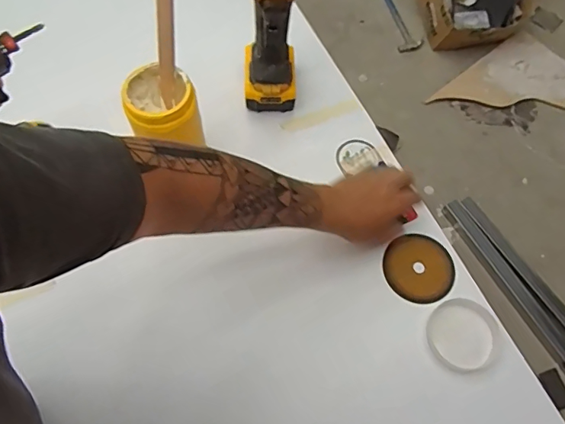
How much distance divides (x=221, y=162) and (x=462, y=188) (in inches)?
57.45

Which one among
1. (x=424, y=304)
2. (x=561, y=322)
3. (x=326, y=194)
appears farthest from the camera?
(x=561, y=322)

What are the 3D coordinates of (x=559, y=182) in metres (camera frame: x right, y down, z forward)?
(1.011, -0.107, 1.723)

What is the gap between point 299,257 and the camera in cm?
65.6

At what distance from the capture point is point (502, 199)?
67.12 inches

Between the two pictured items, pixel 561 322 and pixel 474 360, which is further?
pixel 561 322

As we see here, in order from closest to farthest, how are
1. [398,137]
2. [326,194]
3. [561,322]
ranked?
[326,194], [561,322], [398,137]

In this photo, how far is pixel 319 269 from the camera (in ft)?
2.14

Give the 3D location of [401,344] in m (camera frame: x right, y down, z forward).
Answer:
(0.156, 0.174, 0.621)

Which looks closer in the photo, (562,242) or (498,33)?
(562,242)

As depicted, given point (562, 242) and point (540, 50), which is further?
point (540, 50)

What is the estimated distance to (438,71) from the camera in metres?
1.95

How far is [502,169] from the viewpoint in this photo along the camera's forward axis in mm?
1737

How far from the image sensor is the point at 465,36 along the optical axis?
74.38 inches

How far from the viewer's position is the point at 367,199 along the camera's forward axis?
1.911 ft

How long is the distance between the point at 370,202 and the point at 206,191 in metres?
0.24

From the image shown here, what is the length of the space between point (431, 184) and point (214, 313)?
127.0 centimetres

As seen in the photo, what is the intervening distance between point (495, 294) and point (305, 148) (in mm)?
1087

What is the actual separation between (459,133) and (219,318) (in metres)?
1.46

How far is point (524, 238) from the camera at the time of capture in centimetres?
166.5

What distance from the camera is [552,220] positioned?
65.53 inches

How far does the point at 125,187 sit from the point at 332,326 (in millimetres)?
380

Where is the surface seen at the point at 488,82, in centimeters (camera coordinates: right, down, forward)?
(84.3, -52.9, 193.0)
